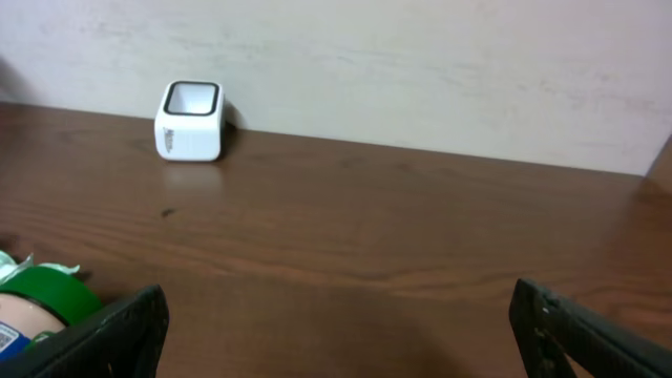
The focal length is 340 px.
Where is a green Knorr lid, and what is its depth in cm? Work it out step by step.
Pixel: (40, 284)
Opposite edges: (45, 307), (62, 273)
Size in the image = √((62 − 45)² + (307 − 273)²) = 38 px
True size ≈ 2.3 cm
Distance = focal length × true size ÷ size in the image = 340 × 2.3 ÷ 38 = 20.6 cm
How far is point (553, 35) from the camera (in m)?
0.506
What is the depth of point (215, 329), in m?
0.269
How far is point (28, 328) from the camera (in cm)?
19.5
